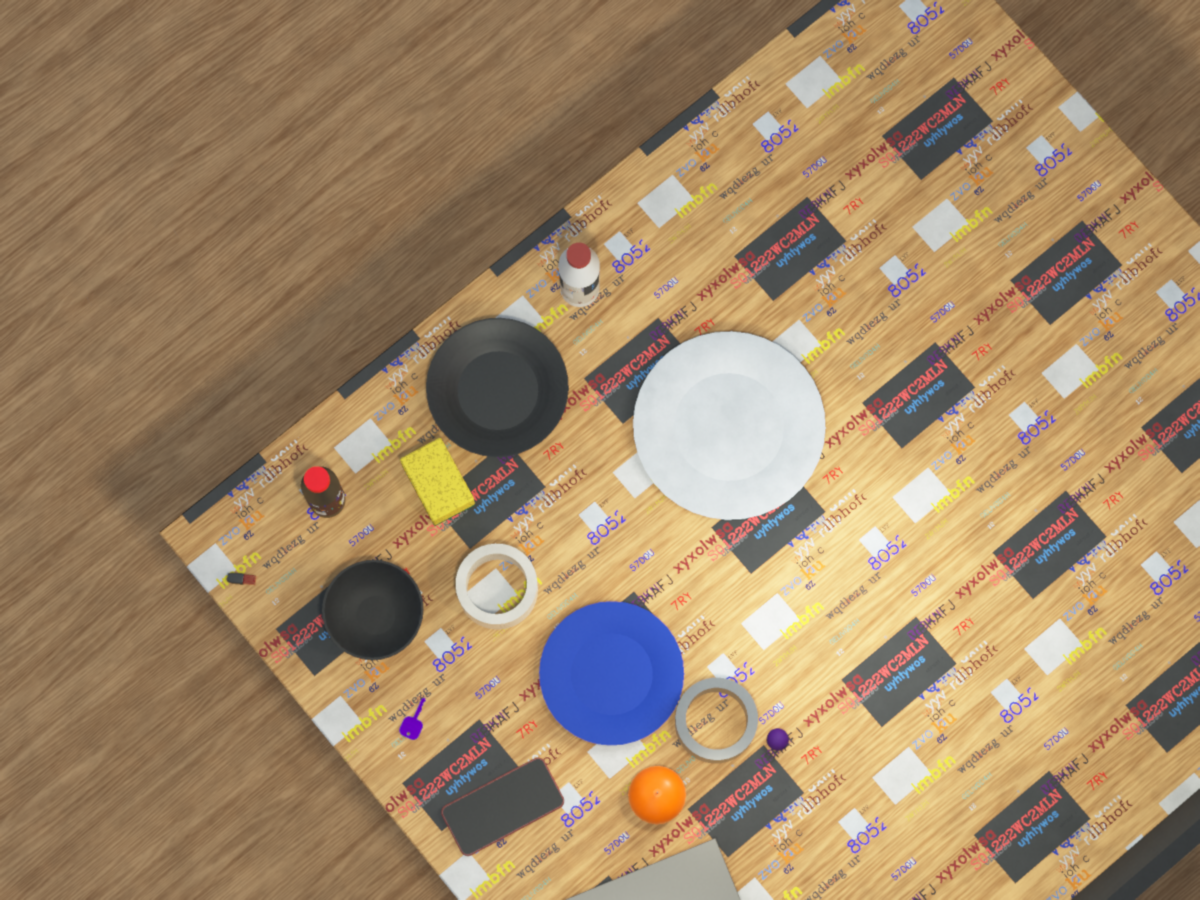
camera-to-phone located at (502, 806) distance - 365 centimeters
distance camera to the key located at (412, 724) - 367 centimeters
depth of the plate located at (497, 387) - 376 centimeters
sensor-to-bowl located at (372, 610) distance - 370 centimeters
